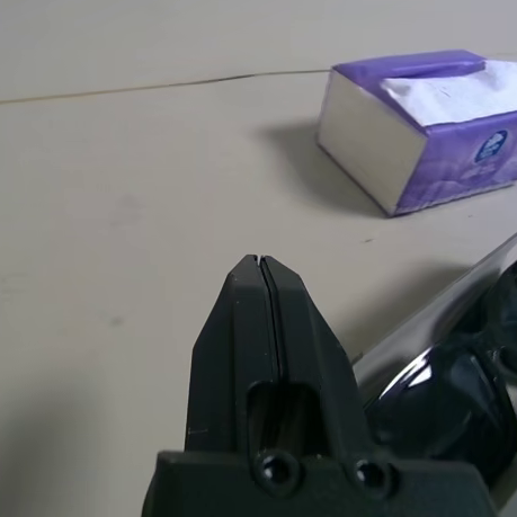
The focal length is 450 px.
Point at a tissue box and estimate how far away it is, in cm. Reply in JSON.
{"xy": [427, 128], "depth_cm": 24.3}
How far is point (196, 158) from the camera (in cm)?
32.0
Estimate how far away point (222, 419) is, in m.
0.073
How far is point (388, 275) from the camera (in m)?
0.256
